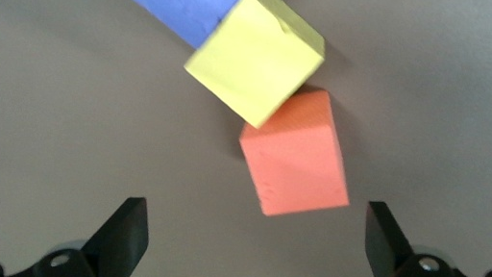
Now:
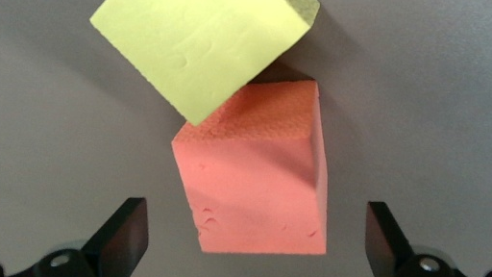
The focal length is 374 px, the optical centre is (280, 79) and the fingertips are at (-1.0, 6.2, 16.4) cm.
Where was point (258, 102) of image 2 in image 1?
[290, 108]
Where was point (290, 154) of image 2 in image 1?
[317, 139]
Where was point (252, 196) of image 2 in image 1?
[294, 172]
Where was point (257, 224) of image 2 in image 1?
[300, 190]
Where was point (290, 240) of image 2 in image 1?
[323, 198]
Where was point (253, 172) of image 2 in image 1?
[294, 155]
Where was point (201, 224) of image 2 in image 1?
[262, 195]
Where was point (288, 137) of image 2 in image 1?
[315, 128]
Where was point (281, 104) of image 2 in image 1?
[306, 107]
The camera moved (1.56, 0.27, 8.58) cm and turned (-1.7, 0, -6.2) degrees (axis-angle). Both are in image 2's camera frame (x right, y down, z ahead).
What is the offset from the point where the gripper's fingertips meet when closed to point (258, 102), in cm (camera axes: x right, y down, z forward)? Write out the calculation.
Match in image 1: (290, 108)
Lens distortion: small
Corrected for the turn = (290, 108) rotated by (1.7, 0, 6.2) degrees = (287, 98)
Parallax in x = 287 - 258 = 29 px
Pixels from centre = 287 - 280 = 7 px
Depth = (focal length * move right - pixels from centre * move ahead) / parallax = (374 * 1.56 - 7 * 8.58) / 29 = (583.44 - 60.06) / 29 = 523.38 / 29 = 18.0 cm
Right of the camera = (x - centre x) * depth / focal length = (258 - 280) * 18.0 / 374 = -1.1 cm
Down from the camera = (y - centre y) * depth / focal length = (102 - 79) * 18.0 / 374 = 1.1 cm
From the fingertips = (right, down, depth) - fingertips = (-1.1, 1.1, 18.0) - (-1.0, 6.2, 16.4) = (-0.1, -5.1, 1.6) cm
Between the fingers? no
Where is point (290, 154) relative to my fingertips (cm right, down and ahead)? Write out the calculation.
Match in image 1: (317, 139)
Lens distortion: small
Corrected for the turn = (317, 139) rotated by (1.7, 0, 6.2) degrees = (311, 131)
Parallax in y = 131 - 154 = -23 px
Pixels from centre = 131 - 79 = 52 px
Depth = (focal length * move down - pixels from centre * move ahead) / parallax = (374 * 0.27 - 52 * 8.58) / (-23) = (100.98 - 446.16) / (-23) = -345.18 / (-23) = 15.0 cm
Right of the camera = (x - centre x) * depth / focal length = (290 - 280) * 15.0 / 374 = 0.4 cm
Down from the camera = (y - centre y) * depth / focal length = (154 - 79) * 15.0 / 374 = 3.0 cm
From the fingertips = (right, down, depth) - fingertips = (0.4, 3.0, 15.0) - (-1.0, 6.2, 16.4) = (1.4, -3.2, -1.4) cm
Between the fingers? no
